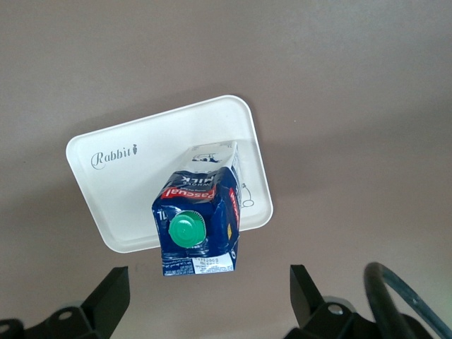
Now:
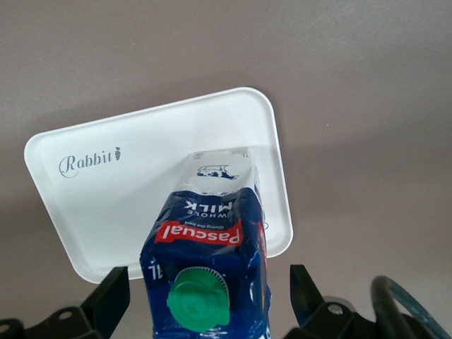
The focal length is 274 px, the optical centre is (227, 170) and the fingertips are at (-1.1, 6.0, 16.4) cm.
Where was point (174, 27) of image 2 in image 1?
[174, 52]
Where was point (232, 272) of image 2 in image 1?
[207, 211]
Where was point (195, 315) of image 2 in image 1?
[184, 237]
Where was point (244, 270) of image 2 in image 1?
[214, 210]
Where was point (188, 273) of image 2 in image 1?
[181, 214]
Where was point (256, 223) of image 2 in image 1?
[228, 188]
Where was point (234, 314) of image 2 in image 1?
[209, 238]
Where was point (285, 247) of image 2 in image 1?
[267, 219]
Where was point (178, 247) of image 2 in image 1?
[175, 200]
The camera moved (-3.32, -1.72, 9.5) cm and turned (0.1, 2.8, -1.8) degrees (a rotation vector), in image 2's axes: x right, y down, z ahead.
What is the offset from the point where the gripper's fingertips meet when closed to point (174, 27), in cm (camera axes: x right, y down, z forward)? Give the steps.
Same point in image 1: (174, 52)
Lens distortion: small
Corrected for the turn = (174, 52) rotated by (-0.1, -2.8, 1.8) degrees = (164, 50)
Shift in y = 50 - 27 = 23 px
Pixels from centre = 50 - 170 = -120 px
Depth = (focal length × move down - pixels from centre × move ahead) / shift = (274 × (-1.72) - (-120) × 9.5) / 23 = (-471.28 - (-1140)) / 23 = 668.72 / 23 = 29.1 cm
Right of the camera ≈ -5.7 cm
Down from the camera ≈ -15.4 cm
Offset = (right, down, depth) - fingertips = (-5.7, -15.4, 29.1) - (-1.1, 6.0, 16.4) = (-4.6, -21.4, 12.7) cm
Would the fingertips close on that exact spot? no
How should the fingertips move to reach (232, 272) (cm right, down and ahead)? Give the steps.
Same point in image 1: (207, 211)
Lens distortion: small
Corrected for the turn = (207, 211) rotated by (-0.1, -2.8, 1.8) degrees = (192, 211)
Shift in y = 211 - 272 = -61 px
Pixels from centre = 211 - 170 = 41 px
Depth = (focal length × move down - pixels from centre × move ahead) / shift = (274 × (-1.72) - 41 × 9.5) / (-61) = (-471.28 - 389.5) / (-61) = -860.78 / (-61) = 14.1 cm
Right of the camera = (x - centre x) × depth / focal length = (232 - 227) × 14.1 / 274 = 0.3 cm
Down from the camera = (y - centre y) × depth / focal length = (272 - 170) × 14.1 / 274 = 5.2 cm
Offset = (right, down, depth) - fingertips = (0.3, 5.2, 14.1) - (-1.1, 6.0, 16.4) = (1.4, -0.8, -2.3) cm
Would the fingertips close on that exact spot? yes
